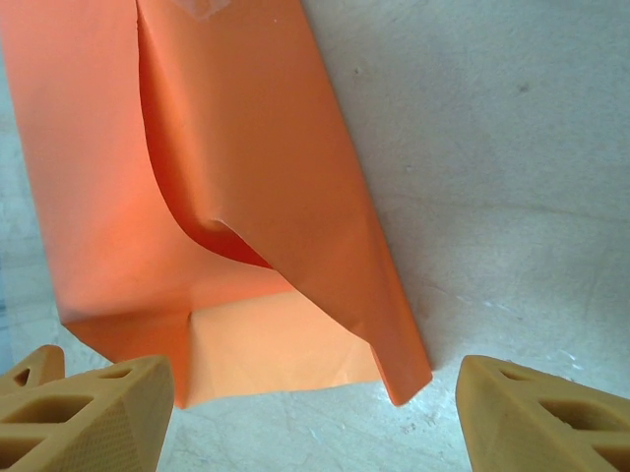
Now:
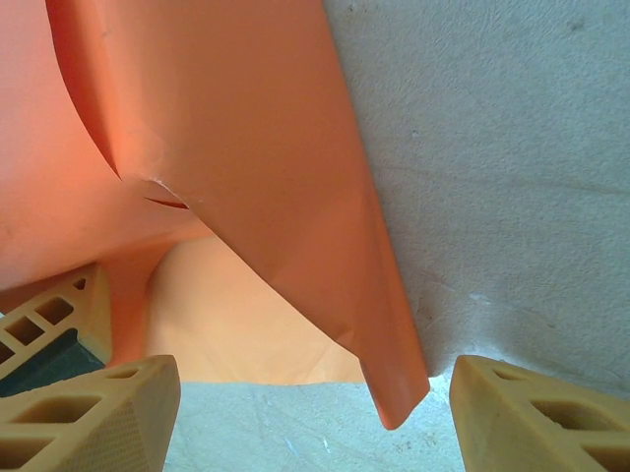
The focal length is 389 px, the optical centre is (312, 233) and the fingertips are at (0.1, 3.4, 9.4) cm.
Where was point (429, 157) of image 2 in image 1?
[421, 187]
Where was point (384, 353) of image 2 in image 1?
[388, 344]
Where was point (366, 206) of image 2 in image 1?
[371, 226]
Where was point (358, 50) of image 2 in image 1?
[363, 103]
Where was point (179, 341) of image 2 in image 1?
[220, 360]
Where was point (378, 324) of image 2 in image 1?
[383, 320]
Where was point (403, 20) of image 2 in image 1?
[396, 80]
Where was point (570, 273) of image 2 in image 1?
[531, 276]
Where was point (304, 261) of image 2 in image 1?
[322, 269]
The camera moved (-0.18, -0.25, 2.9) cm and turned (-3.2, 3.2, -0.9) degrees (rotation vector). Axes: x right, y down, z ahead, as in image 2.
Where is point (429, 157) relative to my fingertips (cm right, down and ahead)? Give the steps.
In image 1: (421, 187)
Lens distortion: small
Corrected for the turn = (421, 187) rotated by (3.2, -3.2, 0.9) degrees = (400, 167)
Shift in x = 400 - 429 = -29 px
Pixels from centre = 400 - 312 = 88 px
Depth = (focal length * move right - pixels from centre * move ahead) / shift = (389 * (-0.18) - 88 * 2.9) / (-29) = (-70.02 - 255.2) / (-29) = -325.22 / (-29) = 11.2 cm
Right of the camera = (x - centre x) * depth / focal length = (429 - 312) * 11.2 / 389 = 3.4 cm
Down from the camera = (y - centre y) * depth / focal length = (157 - 233) * 11.2 / 389 = -2.2 cm
Offset = (right, down, depth) - fingertips = (3.4, -2.2, 11.2) - (0.1, 3.4, 9.4) = (3.3, -5.6, 1.8) cm
Between the fingers? no
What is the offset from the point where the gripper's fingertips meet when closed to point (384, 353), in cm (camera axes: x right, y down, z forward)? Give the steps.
In image 1: (388, 344)
Lens distortion: small
Corrected for the turn = (388, 344) rotated by (3.2, -3.2, 0.9) degrees = (363, 321)
Shift in y = 321 - 353 = -32 px
Pixels from centre = 321 - 233 = 88 px
Depth = (focal length * move down - pixels from centre * move ahead) / shift = (389 * (-0.25) - 88 * 2.9) / (-32) = (-97.25 - 255.2) / (-32) = -352.45 / (-32) = 11.0 cm
Right of the camera = (x - centre x) * depth / focal length = (384 - 312) * 11.0 / 389 = 2.0 cm
Down from the camera = (y - centre y) * depth / focal length = (353 - 233) * 11.0 / 389 = 3.4 cm
Offset = (right, down, depth) - fingertips = (2.0, 3.4, 11.0) - (0.1, 3.4, 9.4) = (1.9, 0.0, 1.6) cm
Between the fingers? maybe
